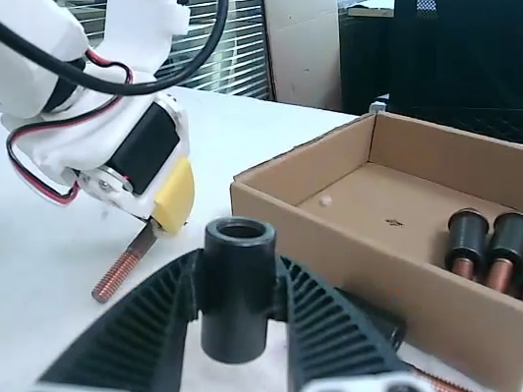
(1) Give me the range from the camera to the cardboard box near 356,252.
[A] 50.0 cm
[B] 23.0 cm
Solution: [B]
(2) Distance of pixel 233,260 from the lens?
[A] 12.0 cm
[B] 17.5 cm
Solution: [A]
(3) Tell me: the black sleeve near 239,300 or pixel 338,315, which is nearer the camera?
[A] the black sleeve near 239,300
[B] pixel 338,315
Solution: [B]
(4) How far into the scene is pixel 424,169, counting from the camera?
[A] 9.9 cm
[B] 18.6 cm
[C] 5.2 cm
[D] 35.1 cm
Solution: [D]
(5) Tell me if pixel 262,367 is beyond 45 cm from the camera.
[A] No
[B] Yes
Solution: [A]
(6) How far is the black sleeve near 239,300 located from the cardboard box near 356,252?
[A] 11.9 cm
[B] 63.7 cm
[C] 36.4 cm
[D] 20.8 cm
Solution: [A]
